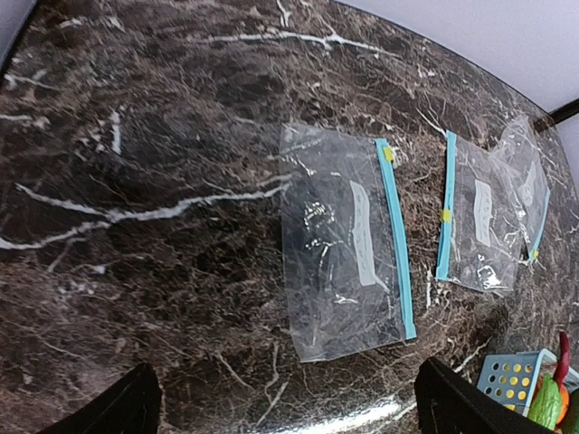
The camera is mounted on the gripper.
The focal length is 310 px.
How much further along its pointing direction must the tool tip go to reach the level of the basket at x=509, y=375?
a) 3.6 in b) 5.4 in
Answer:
a) 3.6 in
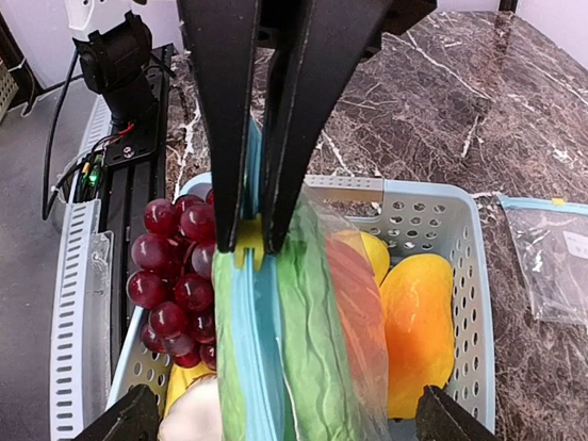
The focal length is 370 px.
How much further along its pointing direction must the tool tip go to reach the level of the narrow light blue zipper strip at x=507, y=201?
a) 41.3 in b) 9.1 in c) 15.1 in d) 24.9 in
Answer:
b) 9.1 in
